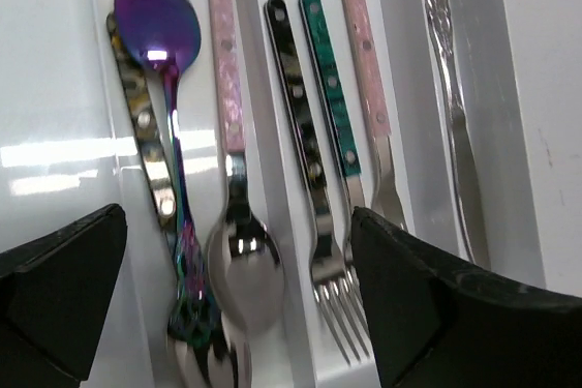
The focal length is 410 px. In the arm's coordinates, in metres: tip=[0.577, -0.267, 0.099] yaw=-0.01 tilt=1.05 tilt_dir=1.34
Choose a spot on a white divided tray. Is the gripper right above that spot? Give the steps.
White divided tray: pixel (30, 132)
Spot straight below the gripper: (196, 215)
Gap right in the image ≈ -0.081 m
Gap up in the image ≈ 0.039 m
Image right, in the arm's axes = (cos(yaw), sin(yaw)) = (cos(-0.01), sin(-0.01)) = (1.000, -0.010)
Image up, in the arm's axes = (-sin(yaw), cos(yaw)) = (0.010, 1.000)
Move = gap right × image right + gap up × image up = -0.081 × (1.000, -0.010) + 0.039 × (0.010, 1.000) = (-0.081, 0.040) m
Goal = tip + move = (0.577, -0.267) + (-0.081, 0.040) = (0.496, -0.227) m
Length of the move = √((-0.081)² + 0.040²) = 0.090 m
Lined up (within 0.02 m)? 0.090 ≥ 0.02, so no
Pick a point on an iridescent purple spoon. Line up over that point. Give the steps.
Iridescent purple spoon: pixel (154, 13)
Spot straight below the gripper: (196, 215)
Gap right in the image ≈ -0.027 m
Gap up in the image ≈ 0.101 m
Image right, in the arm's axes = (cos(yaw), sin(yaw)) = (cos(-0.01), sin(-0.01)) = (1.000, -0.010)
Image up, in the arm's axes = (-sin(yaw), cos(yaw)) = (0.010, 1.000)
Move = gap right × image right + gap up × image up = -0.027 × (1.000, -0.010) + 0.101 × (0.010, 1.000) = (-0.026, 0.101) m
Goal = tip + move = (0.577, -0.267) + (-0.026, 0.101) = (0.551, -0.166) m
Length of the move = √((-0.026)² + 0.101²) = 0.104 m
Already lined up (within 0.02 m)? 0.104 ≥ 0.02, so no
